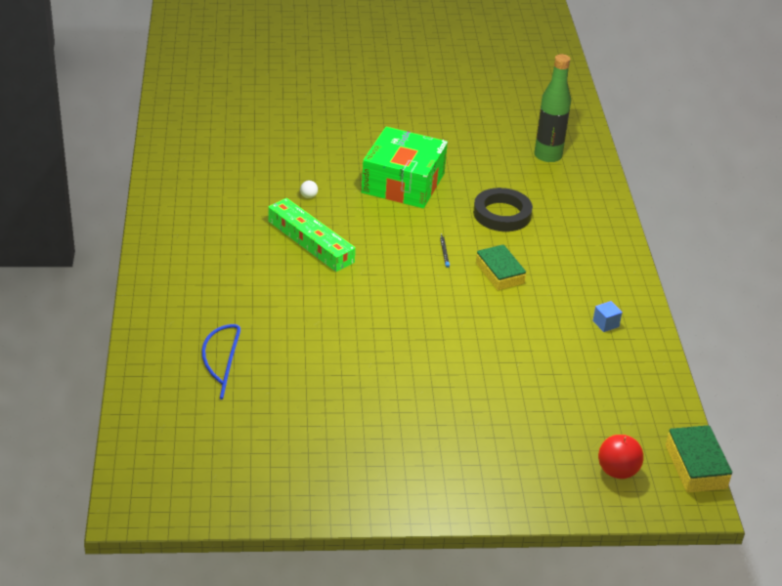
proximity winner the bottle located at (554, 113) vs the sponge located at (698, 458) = sponge
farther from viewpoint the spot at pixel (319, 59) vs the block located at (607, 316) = spot at pixel (319, 59)
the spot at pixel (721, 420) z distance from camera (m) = 3.45
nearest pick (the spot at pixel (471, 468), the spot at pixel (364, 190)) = spot at pixel (471, 468)
